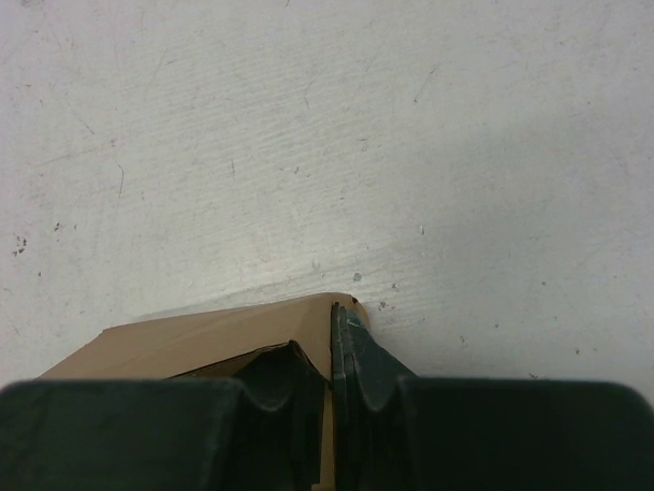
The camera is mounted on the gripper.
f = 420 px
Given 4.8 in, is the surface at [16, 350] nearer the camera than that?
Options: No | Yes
No
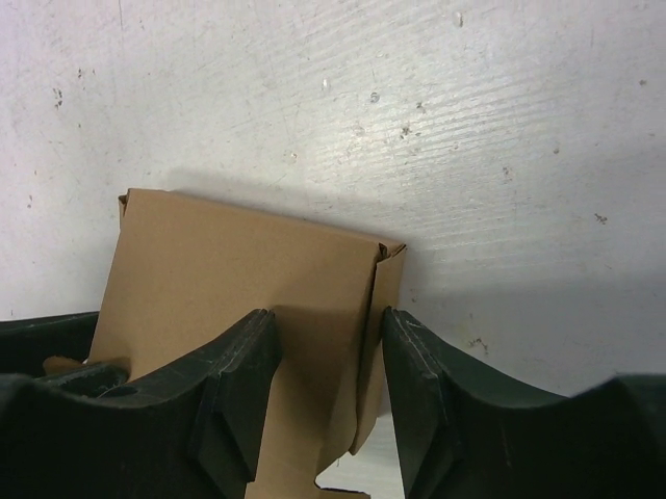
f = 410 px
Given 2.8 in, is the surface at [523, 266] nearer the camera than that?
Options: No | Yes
No
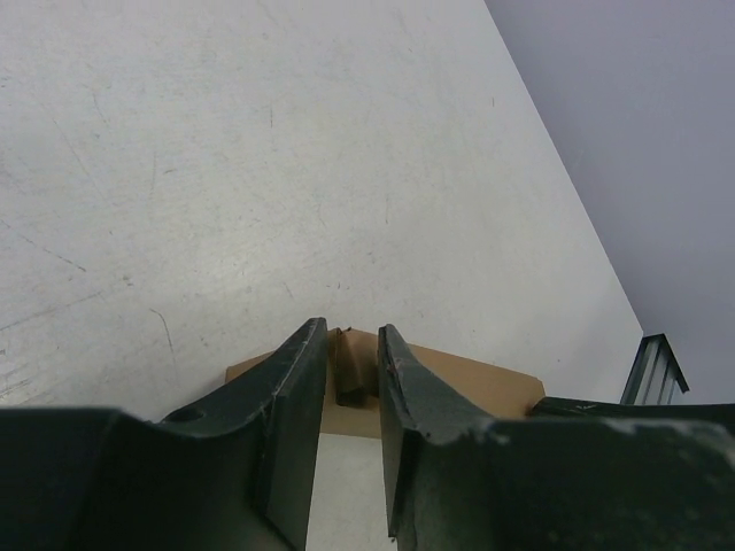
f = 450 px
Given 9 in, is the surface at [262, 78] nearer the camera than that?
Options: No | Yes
No
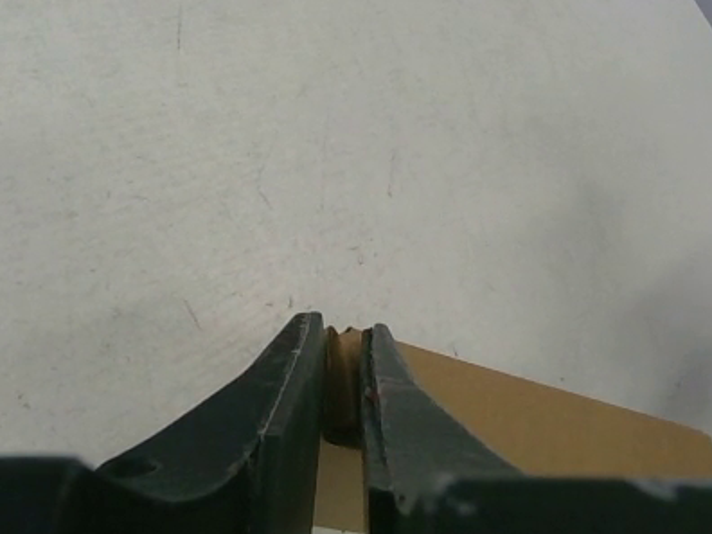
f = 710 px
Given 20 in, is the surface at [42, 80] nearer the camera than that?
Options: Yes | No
Yes
